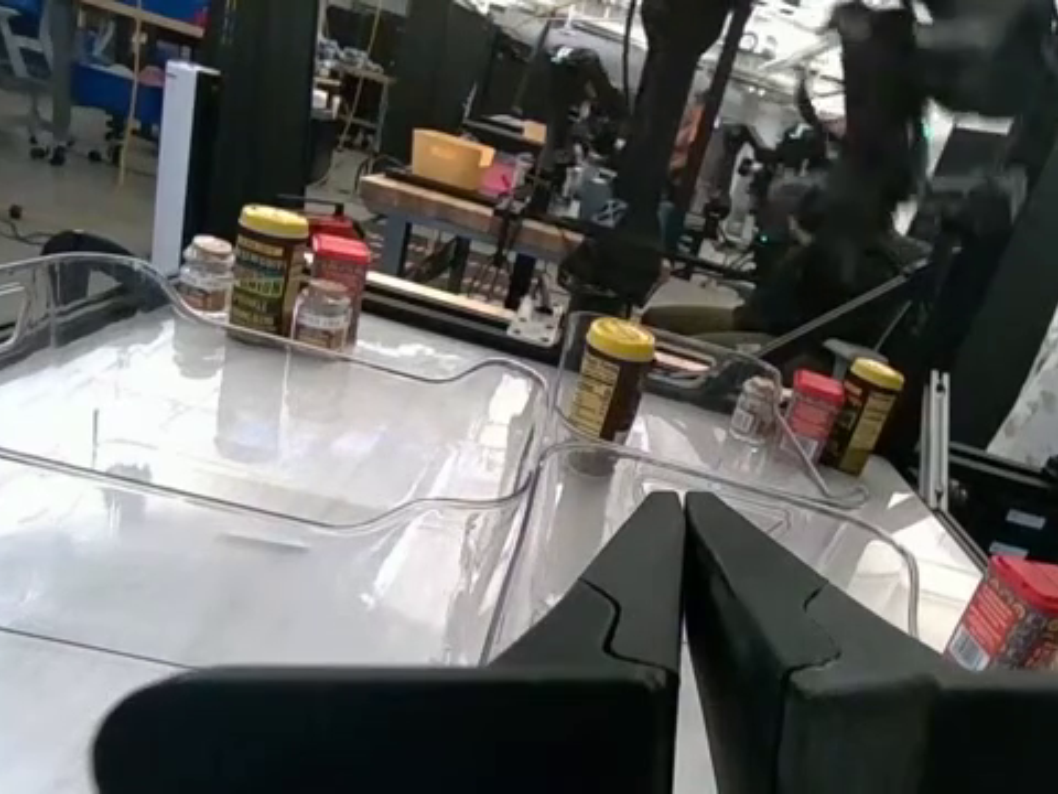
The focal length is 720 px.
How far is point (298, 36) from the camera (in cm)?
309.2
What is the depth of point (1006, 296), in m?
3.35
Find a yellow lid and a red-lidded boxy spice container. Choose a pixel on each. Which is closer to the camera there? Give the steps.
Yellow lid: pixel (620, 338), depth ~ 48.9 cm
Red-lidded boxy spice container: pixel (1041, 620), depth ~ 37.5 cm
Depths: 37.5 < 48.9
Closer to the camera: red-lidded boxy spice container
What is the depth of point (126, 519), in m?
0.35
